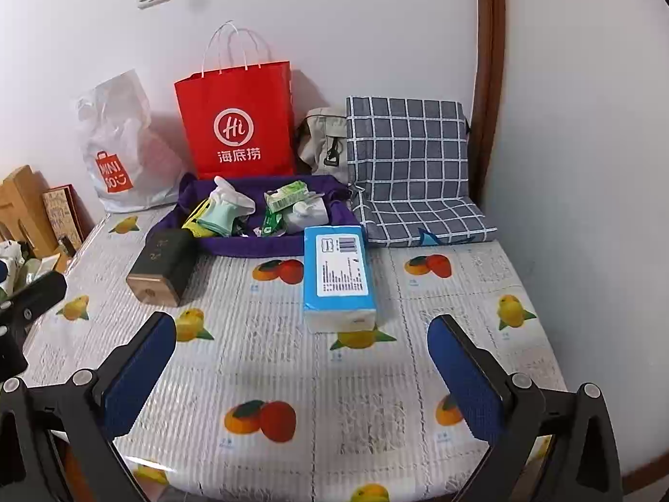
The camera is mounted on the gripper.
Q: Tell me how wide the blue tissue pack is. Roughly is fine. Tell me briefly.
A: Close to 4 in.
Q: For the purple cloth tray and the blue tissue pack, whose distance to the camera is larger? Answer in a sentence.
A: The purple cloth tray is more distant.
